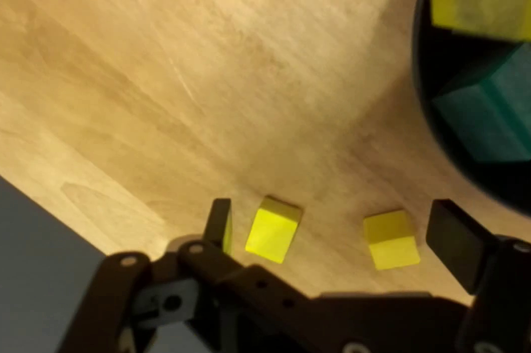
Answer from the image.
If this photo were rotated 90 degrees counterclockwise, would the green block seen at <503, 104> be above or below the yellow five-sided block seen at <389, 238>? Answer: Above
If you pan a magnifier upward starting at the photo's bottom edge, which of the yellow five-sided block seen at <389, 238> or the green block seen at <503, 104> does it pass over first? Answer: The yellow five-sided block
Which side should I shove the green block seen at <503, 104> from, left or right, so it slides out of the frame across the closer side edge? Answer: Left
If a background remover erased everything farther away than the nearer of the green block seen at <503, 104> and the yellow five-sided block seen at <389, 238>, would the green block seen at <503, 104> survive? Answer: Yes
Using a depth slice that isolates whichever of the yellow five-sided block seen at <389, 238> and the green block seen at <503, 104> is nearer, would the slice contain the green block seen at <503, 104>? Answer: Yes
